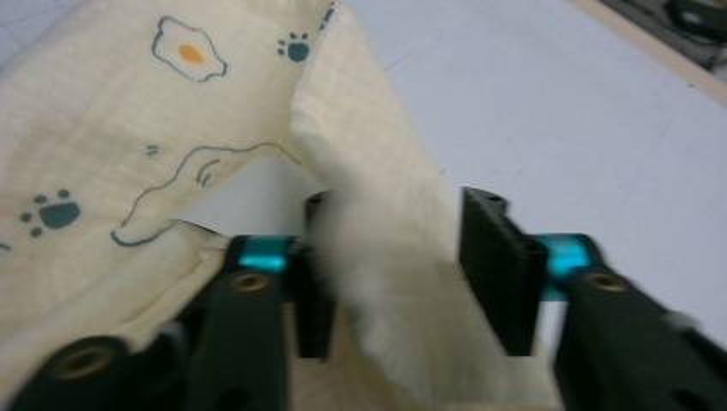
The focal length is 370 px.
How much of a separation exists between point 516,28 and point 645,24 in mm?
1819

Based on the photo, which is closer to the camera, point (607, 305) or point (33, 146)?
point (607, 305)

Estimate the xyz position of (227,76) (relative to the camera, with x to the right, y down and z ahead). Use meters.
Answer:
(-0.063, -0.060, 0.173)

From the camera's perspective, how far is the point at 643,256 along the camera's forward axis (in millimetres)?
171

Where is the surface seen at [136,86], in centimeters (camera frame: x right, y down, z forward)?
(-9.7, -5.1, 15.9)

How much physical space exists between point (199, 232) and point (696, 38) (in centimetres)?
217.5

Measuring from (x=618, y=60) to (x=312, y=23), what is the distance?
19.8cm

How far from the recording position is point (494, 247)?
0.085 m

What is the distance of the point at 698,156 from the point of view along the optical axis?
21.2 centimetres

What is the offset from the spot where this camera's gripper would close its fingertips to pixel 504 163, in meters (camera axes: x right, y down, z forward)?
(0.060, -0.027, 0.068)

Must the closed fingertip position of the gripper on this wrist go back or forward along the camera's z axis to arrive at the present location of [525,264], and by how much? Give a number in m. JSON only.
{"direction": "back", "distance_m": 0.038}

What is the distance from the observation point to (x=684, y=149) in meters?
0.212

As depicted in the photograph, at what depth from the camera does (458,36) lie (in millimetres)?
220

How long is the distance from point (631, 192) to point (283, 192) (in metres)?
0.175

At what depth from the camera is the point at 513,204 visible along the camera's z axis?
0.171 m

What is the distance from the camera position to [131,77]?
0.161 meters

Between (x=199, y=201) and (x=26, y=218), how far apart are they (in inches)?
2.50

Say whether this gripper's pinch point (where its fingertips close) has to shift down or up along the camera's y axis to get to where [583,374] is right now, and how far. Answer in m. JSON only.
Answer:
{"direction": "down", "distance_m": 0.022}

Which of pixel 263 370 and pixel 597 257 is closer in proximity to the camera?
pixel 263 370

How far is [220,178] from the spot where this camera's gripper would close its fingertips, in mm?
70

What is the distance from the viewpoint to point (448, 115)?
189 mm

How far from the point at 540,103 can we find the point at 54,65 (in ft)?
0.768

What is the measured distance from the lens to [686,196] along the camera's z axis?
195mm

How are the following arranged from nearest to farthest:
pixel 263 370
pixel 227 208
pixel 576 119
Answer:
pixel 263 370 < pixel 227 208 < pixel 576 119

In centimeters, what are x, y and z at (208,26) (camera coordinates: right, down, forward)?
(-7.7, -8.8, 18.3)

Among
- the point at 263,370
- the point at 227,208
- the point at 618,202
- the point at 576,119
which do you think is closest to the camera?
the point at 263,370
